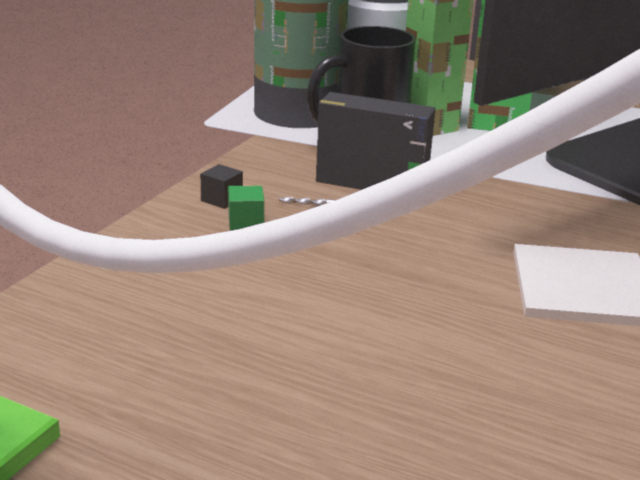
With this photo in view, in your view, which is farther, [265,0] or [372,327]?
[265,0]

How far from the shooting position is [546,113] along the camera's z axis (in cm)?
28.9

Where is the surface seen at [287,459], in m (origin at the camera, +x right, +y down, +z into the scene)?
(-0.017, 0.115, 0.512)

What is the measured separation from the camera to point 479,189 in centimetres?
82.1

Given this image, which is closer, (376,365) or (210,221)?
(376,365)

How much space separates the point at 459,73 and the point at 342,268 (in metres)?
0.30

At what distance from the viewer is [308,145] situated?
35.12 inches

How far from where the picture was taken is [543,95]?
1.04 m

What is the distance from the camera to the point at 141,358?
0.59 m

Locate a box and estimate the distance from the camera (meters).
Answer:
(370,139), 0.788 meters

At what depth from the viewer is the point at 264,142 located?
0.89 m

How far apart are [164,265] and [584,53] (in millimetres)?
442

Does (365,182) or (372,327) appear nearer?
(372,327)

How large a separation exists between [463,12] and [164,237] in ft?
1.15

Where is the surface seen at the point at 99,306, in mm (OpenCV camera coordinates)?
(-144, 43, 637)

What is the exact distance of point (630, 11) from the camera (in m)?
0.73

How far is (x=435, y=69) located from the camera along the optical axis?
889 mm

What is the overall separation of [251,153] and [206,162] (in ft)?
6.28
